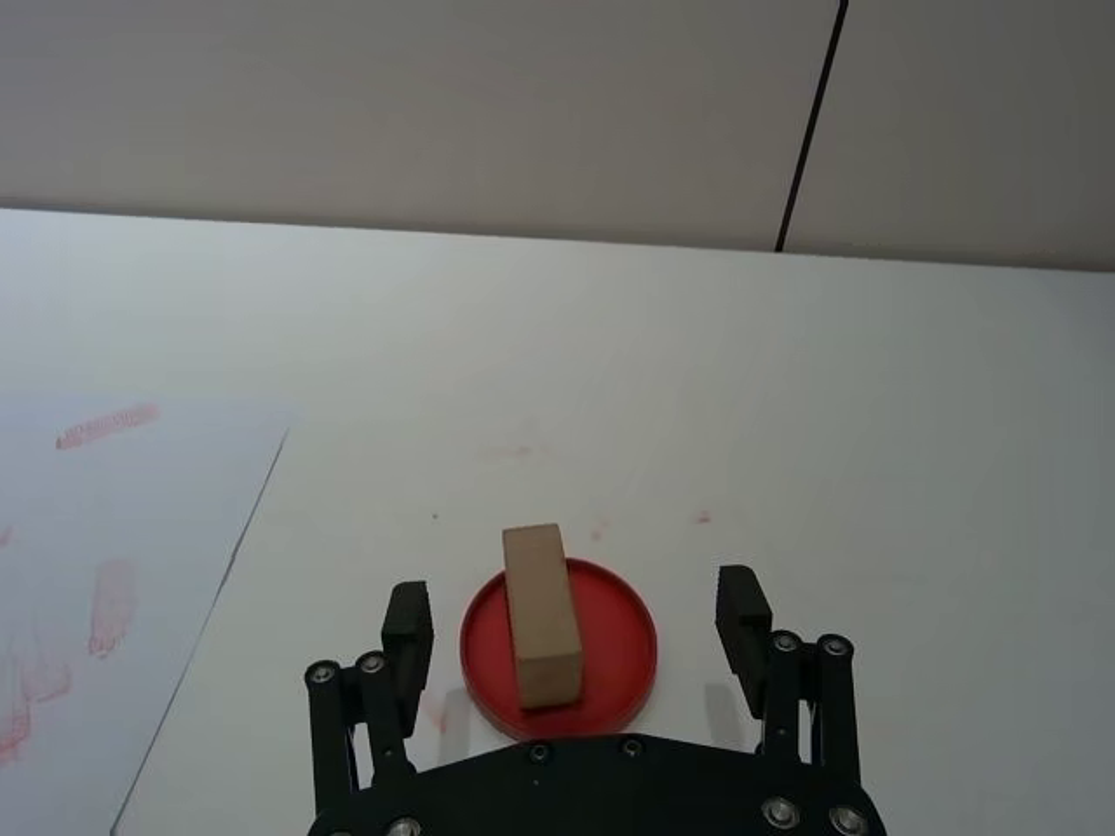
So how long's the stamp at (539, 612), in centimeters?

5.9 cm

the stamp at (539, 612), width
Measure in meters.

0.019 m

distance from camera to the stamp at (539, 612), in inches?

8.2 in

